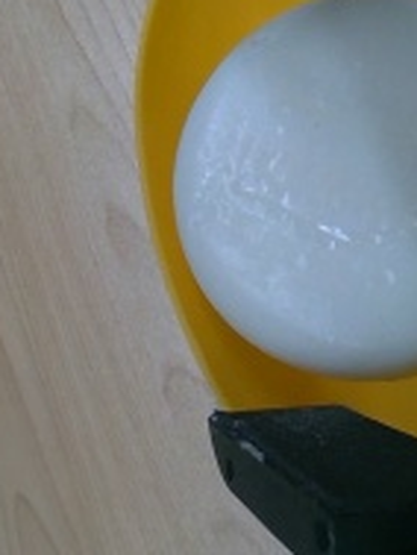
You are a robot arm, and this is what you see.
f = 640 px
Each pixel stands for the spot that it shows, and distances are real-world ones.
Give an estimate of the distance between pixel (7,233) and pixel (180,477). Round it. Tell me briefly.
It comes to 9 centimetres.
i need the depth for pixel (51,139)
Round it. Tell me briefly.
I'd estimate 20 centimetres.
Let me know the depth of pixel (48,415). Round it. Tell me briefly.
Its depth is about 19 centimetres.
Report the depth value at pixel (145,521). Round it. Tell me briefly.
Estimated at 18 centimetres.
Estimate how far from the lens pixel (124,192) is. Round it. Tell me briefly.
It's about 19 centimetres away.
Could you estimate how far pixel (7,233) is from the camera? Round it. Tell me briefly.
Roughly 20 centimetres.
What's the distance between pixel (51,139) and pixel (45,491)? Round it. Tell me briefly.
Somewhere around 11 centimetres.
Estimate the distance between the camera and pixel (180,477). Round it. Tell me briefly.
About 18 centimetres.
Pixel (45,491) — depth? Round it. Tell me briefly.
I'd estimate 19 centimetres.
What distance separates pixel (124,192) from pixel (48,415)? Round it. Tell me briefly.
About 7 centimetres apart.
